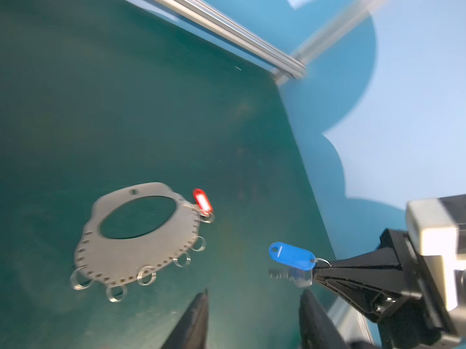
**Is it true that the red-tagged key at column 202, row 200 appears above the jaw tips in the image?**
Yes.

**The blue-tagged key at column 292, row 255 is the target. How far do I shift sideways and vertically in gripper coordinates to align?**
Go 4.2 cm to the right and 7.7 cm down.

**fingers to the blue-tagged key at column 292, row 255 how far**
That's about 13.4 cm.

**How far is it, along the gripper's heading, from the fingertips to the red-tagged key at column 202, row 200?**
About 27.1 cm, forward only.

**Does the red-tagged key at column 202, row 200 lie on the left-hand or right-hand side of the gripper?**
Left, as far as I can tell.

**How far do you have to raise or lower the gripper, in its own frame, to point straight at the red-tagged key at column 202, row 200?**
The up/down offset of the red-tagged key at column 202, row 200 from the tool axis, in the gripper's frame, is 12.2 cm down.

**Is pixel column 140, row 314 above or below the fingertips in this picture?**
Pixel column 140, row 314 appears below the fingertips in the picture.

